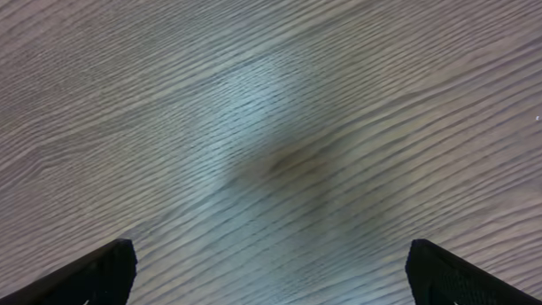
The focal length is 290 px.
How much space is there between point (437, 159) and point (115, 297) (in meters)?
0.251

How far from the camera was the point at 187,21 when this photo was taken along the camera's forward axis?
0.784 feet

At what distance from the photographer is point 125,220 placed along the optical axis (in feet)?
0.834

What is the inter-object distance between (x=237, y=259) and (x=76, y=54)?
0.227 meters

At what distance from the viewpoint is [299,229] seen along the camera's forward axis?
252mm

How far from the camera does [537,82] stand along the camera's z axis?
0.784 ft

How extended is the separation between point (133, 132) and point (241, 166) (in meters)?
0.099

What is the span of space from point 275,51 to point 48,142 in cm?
21.6

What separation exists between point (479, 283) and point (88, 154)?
28.0 cm

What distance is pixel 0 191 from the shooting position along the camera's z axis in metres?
0.254

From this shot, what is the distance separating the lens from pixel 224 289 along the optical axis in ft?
0.847

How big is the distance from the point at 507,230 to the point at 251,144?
9.16 inches

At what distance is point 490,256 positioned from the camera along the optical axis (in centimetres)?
25.2

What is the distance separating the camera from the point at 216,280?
25.8 cm

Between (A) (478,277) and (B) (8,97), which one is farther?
(B) (8,97)

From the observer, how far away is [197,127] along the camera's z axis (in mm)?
246

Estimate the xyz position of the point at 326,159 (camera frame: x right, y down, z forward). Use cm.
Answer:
(4.7, 0.6, 24.7)

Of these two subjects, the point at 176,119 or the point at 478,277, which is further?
the point at 176,119

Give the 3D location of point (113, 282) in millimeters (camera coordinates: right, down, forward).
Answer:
(-46, 38, 83)

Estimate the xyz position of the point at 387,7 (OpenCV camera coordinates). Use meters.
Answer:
(0.096, -0.119, 0.236)

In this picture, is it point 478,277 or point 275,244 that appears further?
point 275,244
